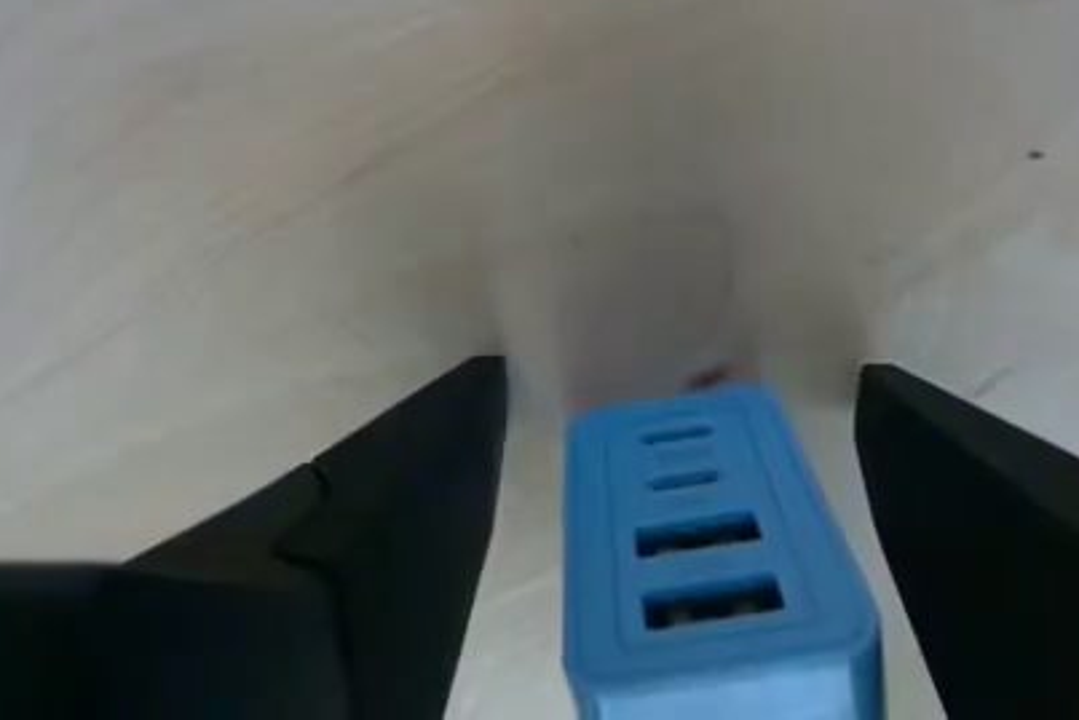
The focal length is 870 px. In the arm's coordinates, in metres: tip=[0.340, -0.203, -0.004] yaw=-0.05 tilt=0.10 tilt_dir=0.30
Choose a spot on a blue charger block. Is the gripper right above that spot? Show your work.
Blue charger block: at (724, 624)
Where the gripper would land: (677, 398)
Error right in the image ≈ -0.003 m
Error up in the image ≈ 0.003 m
Image right, in the arm's axes = (cos(yaw), sin(yaw)) = (cos(-0.05), sin(-0.05)) = (0.999, -0.050)
Image up, in the arm's axes = (-sin(yaw), cos(yaw)) = (0.050, 0.999)
Move = error right × image right + error up × image up = -0.003 × (0.999, -0.050) + 0.003 × (0.050, 0.999) = (-0.003, 0.003) m
Target = tip + move = (0.340, -0.203) + (-0.003, 0.003) = (0.337, -0.200) m
Distance to move = √((-0.003)² + 0.003²) = 0.004 m
Lined up (within 0.02 m)? 0.004 < 0.02, so yes
